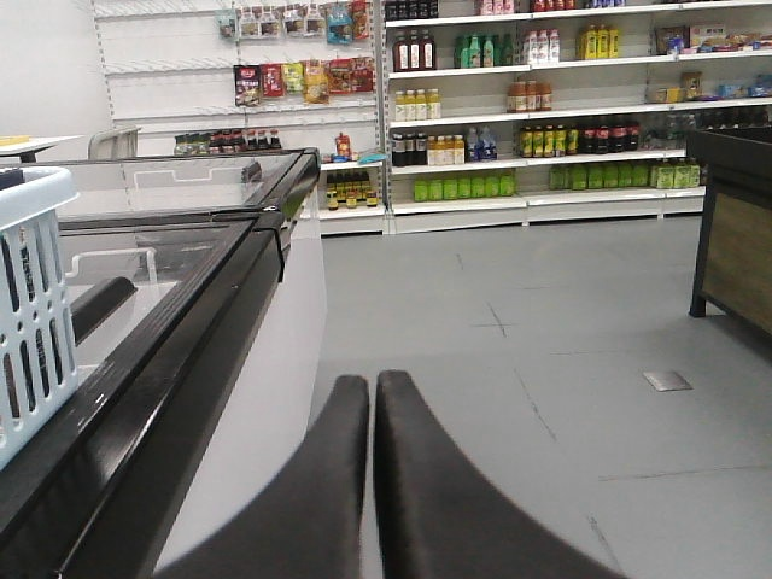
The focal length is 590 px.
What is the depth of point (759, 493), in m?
1.474
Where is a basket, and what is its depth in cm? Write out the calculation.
Pixel: (30, 303)
Edge pixels: (40, 168), (40, 428)
Apparent size = 428 - 168 = 260 px
Actual size ≈ 16.1 cm
Distance = focal length × actual size / apparent size = 590 × 16.1 / 260 = 36.5 cm
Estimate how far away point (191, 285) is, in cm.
62.8
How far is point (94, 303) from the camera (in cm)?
53.7
